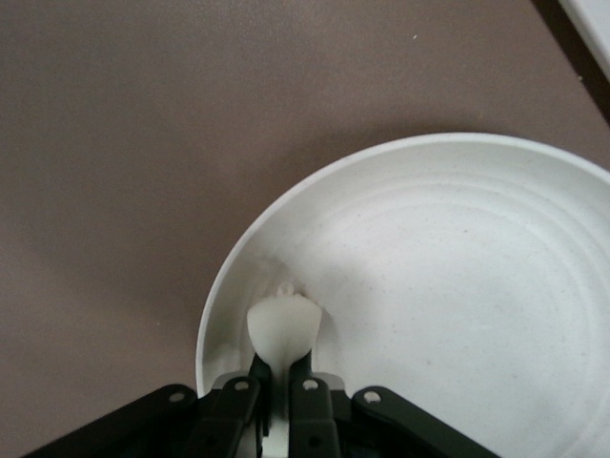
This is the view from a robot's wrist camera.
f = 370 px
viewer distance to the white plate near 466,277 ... 15.6 centimeters
